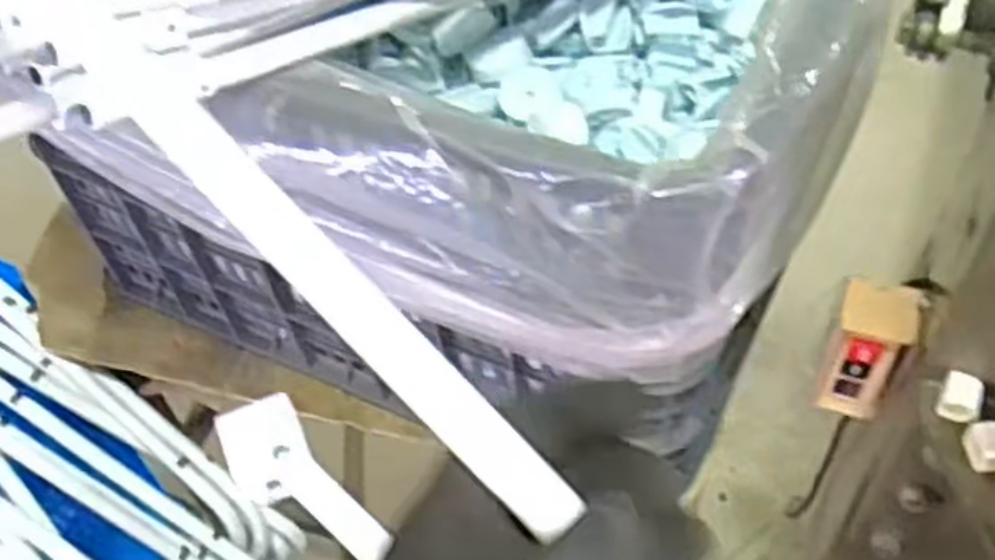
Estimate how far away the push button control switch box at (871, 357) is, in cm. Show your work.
Opposite edges: (890, 285), (853, 418)
Real span: about 9.7 cm
Span in the image = sqrt((890 - 853)^2 + (418 - 285)^2) = 138 px
Focal length: about 1010 px
Distance from the camera = focal length * real span / span in the image = 1010 * 9.7 / 138 = 71.0 cm
